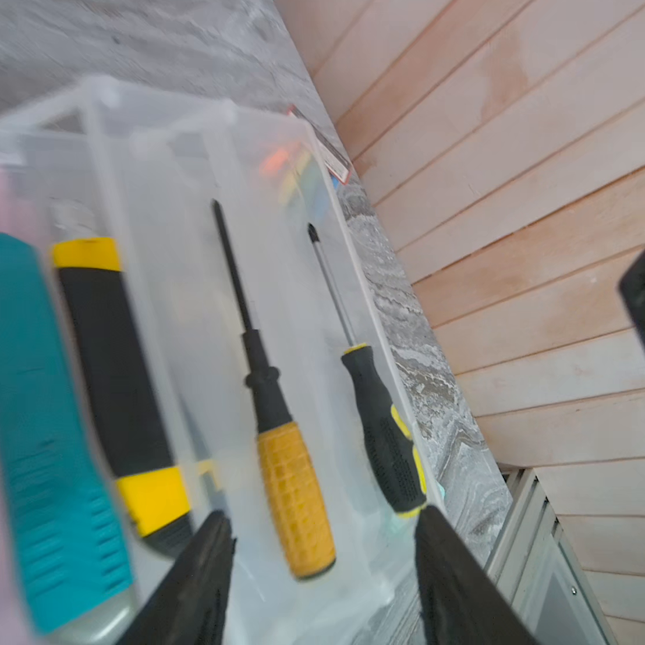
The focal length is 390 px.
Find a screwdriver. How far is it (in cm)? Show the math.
Location: (293, 491)
Endpoints: (216, 201), (315, 577)
Size in pixels = √((315 - 216)² + (577 - 201)²) = 389 px
True size ≈ 16.3 cm
Distance = focal length · true size / size in pixels = 390 · 16.3 / 389 = 16.3 cm
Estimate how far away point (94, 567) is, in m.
0.143
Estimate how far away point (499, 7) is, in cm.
40.4
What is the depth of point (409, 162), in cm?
51.5
